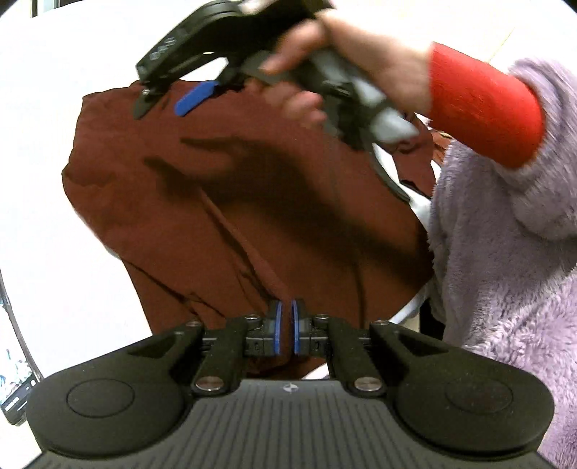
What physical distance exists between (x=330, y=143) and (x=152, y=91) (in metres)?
0.23

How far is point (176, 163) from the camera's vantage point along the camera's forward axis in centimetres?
24.0

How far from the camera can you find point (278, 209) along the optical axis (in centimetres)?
25.3

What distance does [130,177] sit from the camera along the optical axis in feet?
0.70

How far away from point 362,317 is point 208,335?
169 millimetres

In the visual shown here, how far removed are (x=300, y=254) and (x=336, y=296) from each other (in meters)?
0.05

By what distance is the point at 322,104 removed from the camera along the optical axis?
0.610 feet

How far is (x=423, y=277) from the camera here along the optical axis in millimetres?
267

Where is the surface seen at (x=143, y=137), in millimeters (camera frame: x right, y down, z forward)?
(-158, -110, 241)

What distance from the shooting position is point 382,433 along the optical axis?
42mm

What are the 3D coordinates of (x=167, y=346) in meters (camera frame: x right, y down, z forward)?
(-0.041, 0.035, 0.078)

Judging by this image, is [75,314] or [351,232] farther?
[351,232]

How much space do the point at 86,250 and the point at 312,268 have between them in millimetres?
192

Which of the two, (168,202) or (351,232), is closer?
(168,202)

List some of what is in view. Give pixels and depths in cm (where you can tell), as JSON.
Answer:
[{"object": "maroon shirt", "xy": [224, 202], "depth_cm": 23.7}, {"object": "purple fleece sleeve", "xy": [504, 270]}]

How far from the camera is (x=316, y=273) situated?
23.1 cm

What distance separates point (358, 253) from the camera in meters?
0.25

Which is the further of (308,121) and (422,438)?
(308,121)
